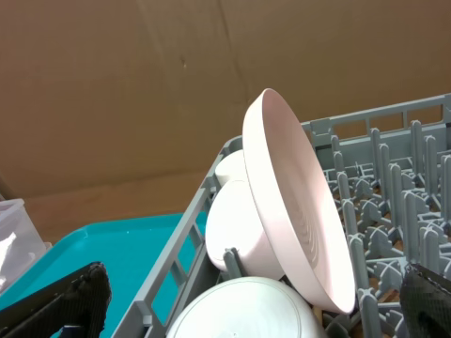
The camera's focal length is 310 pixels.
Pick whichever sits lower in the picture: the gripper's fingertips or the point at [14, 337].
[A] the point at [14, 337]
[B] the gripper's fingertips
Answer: A
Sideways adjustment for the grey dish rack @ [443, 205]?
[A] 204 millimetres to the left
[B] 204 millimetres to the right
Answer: B
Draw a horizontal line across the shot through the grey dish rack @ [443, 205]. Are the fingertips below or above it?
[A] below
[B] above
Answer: A
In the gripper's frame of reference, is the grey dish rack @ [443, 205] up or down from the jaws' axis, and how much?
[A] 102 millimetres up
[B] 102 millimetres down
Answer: B
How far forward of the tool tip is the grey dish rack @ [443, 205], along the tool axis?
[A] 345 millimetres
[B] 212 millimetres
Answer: B
